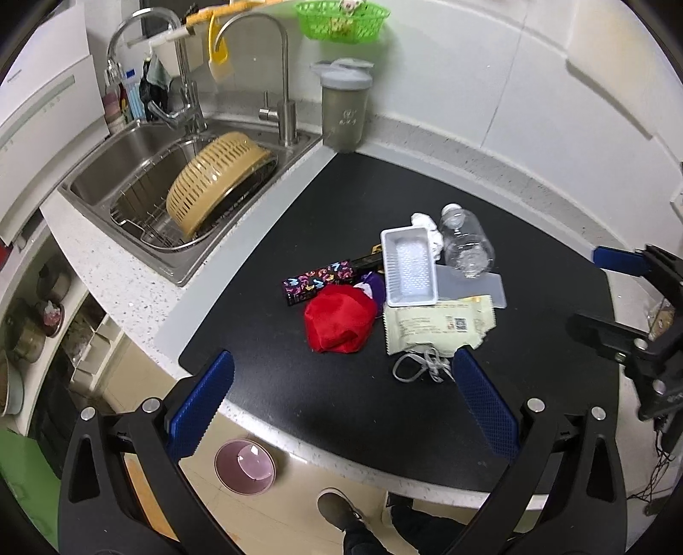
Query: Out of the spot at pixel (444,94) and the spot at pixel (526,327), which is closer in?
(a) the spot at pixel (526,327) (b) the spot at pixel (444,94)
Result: (a) the spot at pixel (526,327)
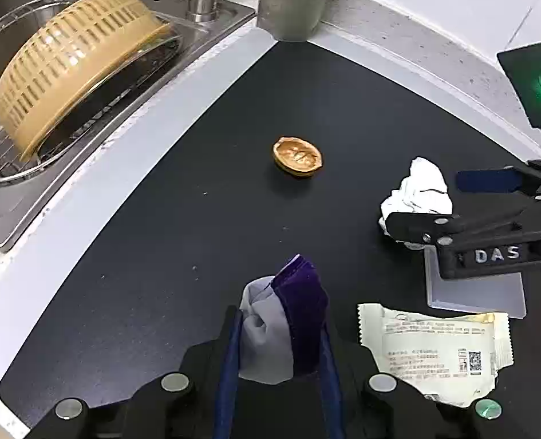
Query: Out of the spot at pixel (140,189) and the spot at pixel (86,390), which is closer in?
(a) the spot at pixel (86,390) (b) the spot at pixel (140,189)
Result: (a) the spot at pixel (86,390)
